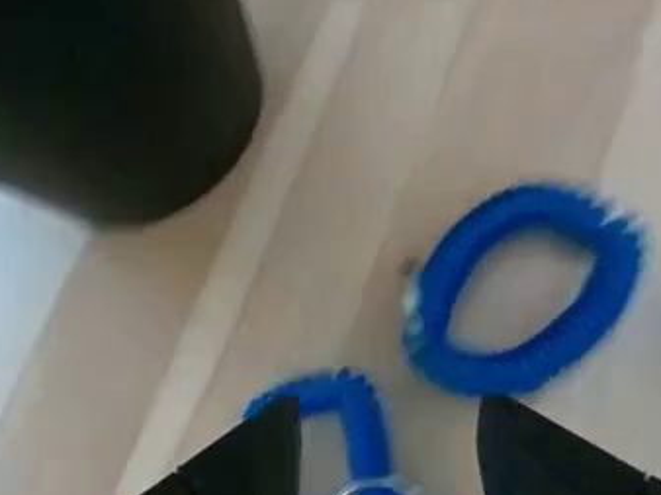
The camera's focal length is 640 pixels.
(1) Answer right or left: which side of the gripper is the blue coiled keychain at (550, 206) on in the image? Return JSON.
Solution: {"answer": "right"}
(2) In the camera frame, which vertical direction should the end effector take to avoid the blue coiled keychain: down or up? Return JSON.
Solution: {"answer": "down"}
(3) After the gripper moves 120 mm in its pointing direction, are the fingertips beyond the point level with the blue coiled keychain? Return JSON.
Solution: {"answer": true}
